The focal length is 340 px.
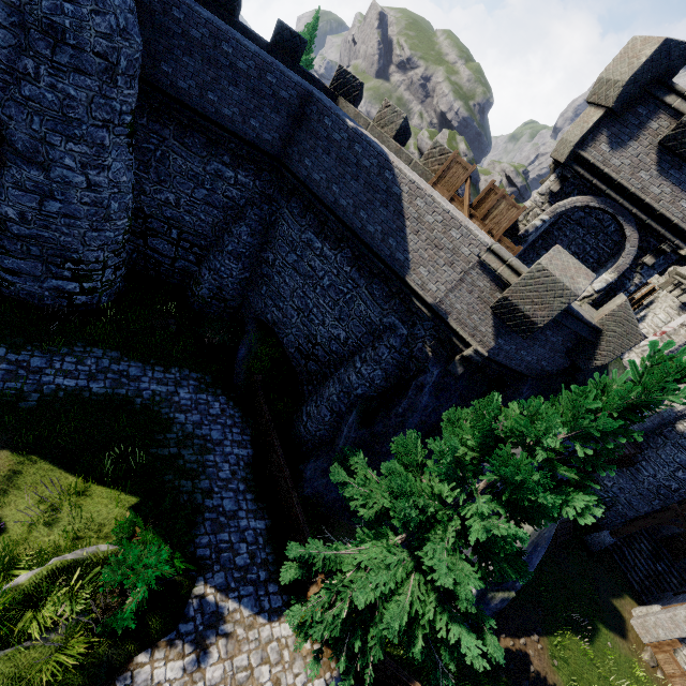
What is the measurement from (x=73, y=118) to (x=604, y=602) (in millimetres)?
31376

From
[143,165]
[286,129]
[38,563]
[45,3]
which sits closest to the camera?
[38,563]

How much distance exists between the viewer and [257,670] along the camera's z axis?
25.7 ft

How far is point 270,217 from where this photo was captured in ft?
49.1

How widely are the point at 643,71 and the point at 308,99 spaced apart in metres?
10.3

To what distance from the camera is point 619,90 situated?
34.3 feet

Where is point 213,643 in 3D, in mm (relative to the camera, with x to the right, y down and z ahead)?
(-2904, 6759, 7711)

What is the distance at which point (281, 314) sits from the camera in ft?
52.7

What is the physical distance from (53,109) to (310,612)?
14297 millimetres

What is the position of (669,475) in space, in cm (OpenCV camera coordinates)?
(1973, 800, 2073)

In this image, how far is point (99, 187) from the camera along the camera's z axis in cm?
1112

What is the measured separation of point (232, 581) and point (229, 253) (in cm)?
1225

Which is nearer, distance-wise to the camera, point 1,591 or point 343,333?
point 1,591

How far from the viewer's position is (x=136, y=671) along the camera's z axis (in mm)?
6598

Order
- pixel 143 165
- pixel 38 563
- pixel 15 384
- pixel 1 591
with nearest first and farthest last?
pixel 1 591, pixel 38 563, pixel 15 384, pixel 143 165

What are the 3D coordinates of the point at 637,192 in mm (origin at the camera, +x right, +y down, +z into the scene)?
(9510, -4867, 11086)

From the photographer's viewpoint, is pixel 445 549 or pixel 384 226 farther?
pixel 384 226

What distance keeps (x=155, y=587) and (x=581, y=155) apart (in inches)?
666

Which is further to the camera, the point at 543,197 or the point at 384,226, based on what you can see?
the point at 543,197

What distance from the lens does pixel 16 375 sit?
35.2 feet

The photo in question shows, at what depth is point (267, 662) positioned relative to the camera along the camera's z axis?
8.05 meters

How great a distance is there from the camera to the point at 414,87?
79625mm

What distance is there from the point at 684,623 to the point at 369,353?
21482mm
